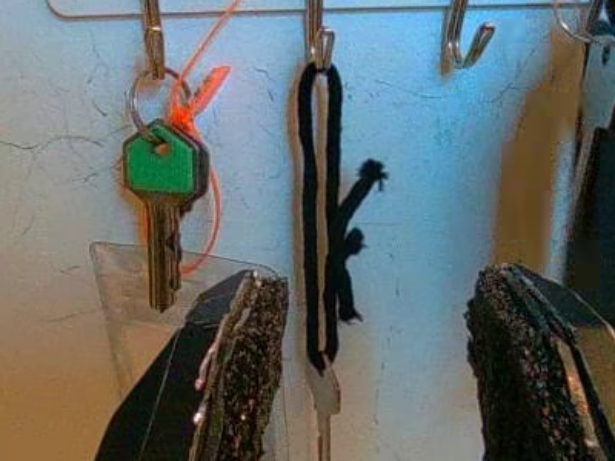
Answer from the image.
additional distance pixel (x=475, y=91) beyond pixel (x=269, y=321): 4 centimetres.
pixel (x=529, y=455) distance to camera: 8 centimetres.
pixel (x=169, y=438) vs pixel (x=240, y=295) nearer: Pixel (x=169, y=438).
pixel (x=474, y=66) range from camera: 14 centimetres.
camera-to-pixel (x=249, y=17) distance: 13 centimetres.
